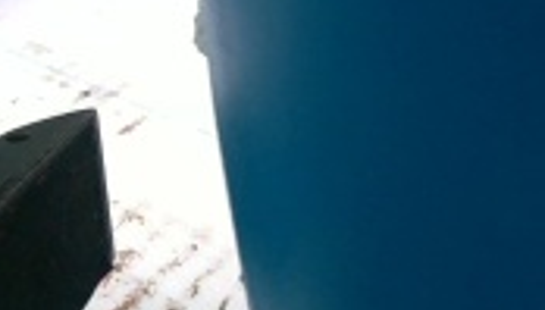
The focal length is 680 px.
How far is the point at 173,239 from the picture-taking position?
0.608ft

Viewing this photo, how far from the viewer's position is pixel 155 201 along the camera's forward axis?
0.199 metres

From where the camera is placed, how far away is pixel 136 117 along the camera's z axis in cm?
23.6

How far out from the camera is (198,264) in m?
0.177

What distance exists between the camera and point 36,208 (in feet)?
0.261

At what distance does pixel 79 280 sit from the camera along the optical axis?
9.1 cm

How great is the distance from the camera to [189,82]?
0.251 m

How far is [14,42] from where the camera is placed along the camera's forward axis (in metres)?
0.296

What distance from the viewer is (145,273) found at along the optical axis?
177 mm
